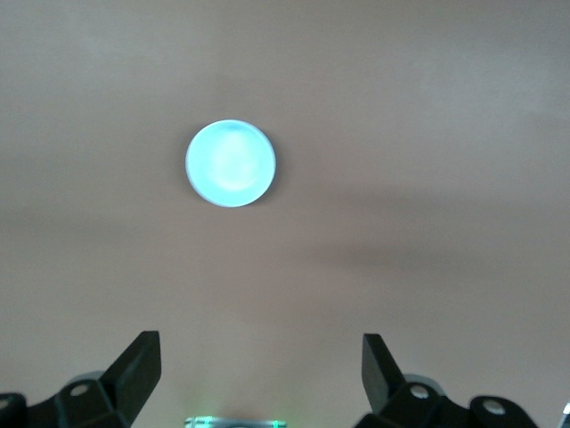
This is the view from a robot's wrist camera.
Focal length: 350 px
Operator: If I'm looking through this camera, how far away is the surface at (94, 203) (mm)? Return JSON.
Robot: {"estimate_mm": 525}
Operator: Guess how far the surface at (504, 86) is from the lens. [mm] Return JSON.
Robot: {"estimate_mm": 508}
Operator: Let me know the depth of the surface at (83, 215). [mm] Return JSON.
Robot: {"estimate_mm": 529}
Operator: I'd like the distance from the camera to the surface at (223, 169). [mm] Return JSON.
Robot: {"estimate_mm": 520}
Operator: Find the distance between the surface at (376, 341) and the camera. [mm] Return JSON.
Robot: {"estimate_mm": 137}
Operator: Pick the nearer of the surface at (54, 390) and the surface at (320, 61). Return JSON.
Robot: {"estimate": "surface at (320, 61)"}
